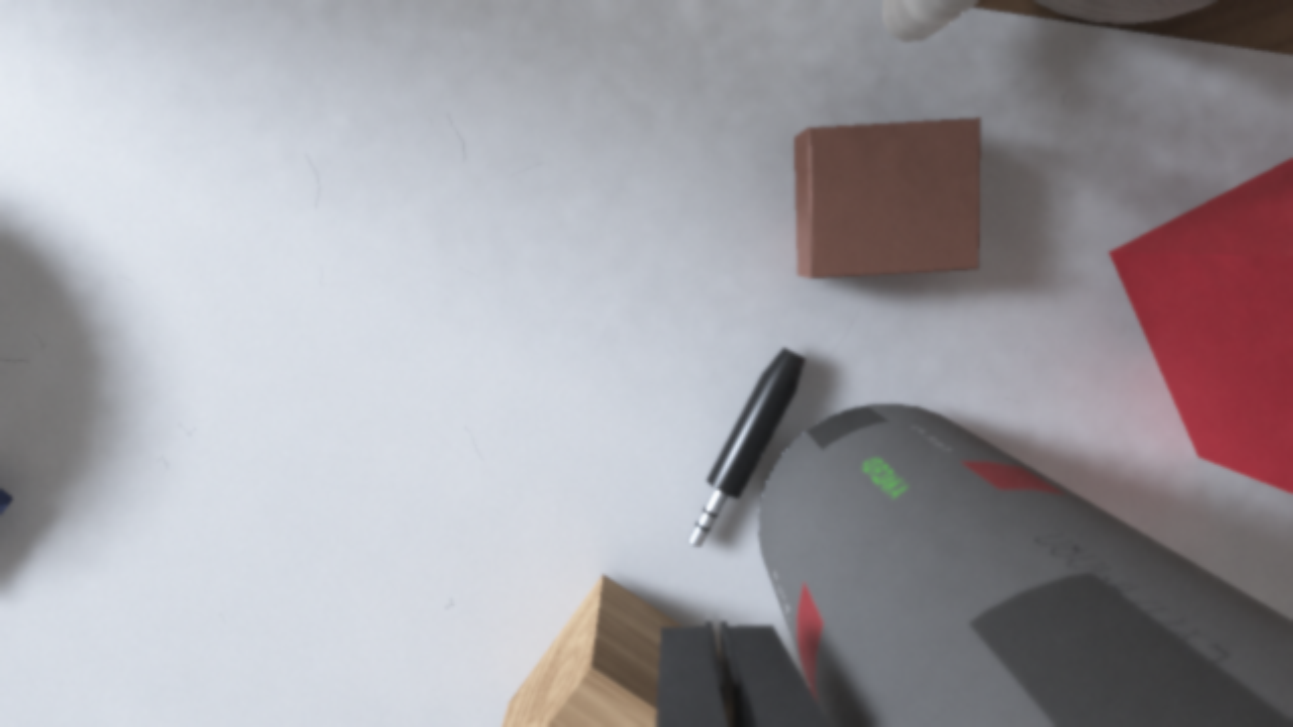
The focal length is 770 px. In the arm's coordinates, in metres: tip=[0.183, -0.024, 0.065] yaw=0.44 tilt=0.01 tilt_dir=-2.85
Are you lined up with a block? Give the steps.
Block: pixel (887, 198)
Going straight down, the gripper lands at: (690, 503)
Gap right in the image ~ 0.037 m
Gap up in the image ~ 0.063 m
Image right, in the arm's axes = (cos(yaw), sin(yaw)) = (cos(0.44), sin(0.44)) = (0.905, 0.426)
Image up, in the arm's axes = (-sin(yaw), cos(yaw)) = (-0.426, 0.905)
Move = gap right * image right + gap up * image up = 0.037 * (0.905, 0.426) + 0.063 * (-0.426, 0.905) = (0.007, 0.073) m
Target = tip + move = (0.183, -0.024) + (0.007, 0.073) = (0.190, 0.049) m
Distance to move = sqrt(0.007**2 + 0.073**2) = 0.073 m
Lined up (within 0.02 m)? 0.073 >= 0.02, so no
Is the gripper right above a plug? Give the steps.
Plug: pixel (750, 437)
Going straight down, the gripper lands at: (690, 503)
Gap right in the image ~ 0.011 m
Gap up in the image ~ 0.017 m
Image right, in the arm's axes = (cos(yaw), sin(yaw)) = (cos(0.44), sin(0.44)) = (0.905, 0.426)
Image up, in the arm's axes = (-sin(yaw), cos(yaw)) = (-0.426, 0.905)
Move = gap right * image right + gap up * image up = 0.011 * (0.905, 0.426) + 0.017 * (-0.426, 0.905) = (0.003, 0.020) m
Target = tip + move = (0.183, -0.024) + (0.003, 0.020) = (0.186, -0.004) m
Distance to move = sqrt(0.003**2 + 0.020**2) = 0.02022 m
Lined up (within 0.02 m)? 0.02022 >= 0.02, so no
